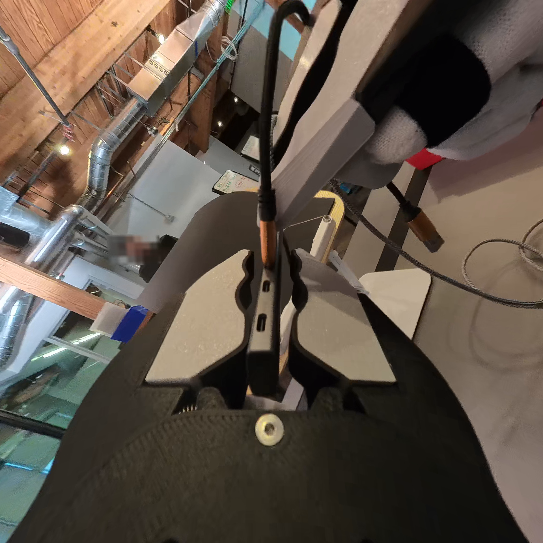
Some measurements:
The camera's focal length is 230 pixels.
Between point (219, 2) and point (160, 130), the one closer to the camera is point (219, 2).
Between point (189, 74) and point (274, 27), the one closer to the camera is point (274, 27).
Between point (136, 155) and point (147, 12), the one closer to the camera is point (147, 12).
Point (166, 19) has a depth from the camera of 346 centimeters.
The vector from point (274, 27) to point (189, 74) has a length of 571 centimeters.
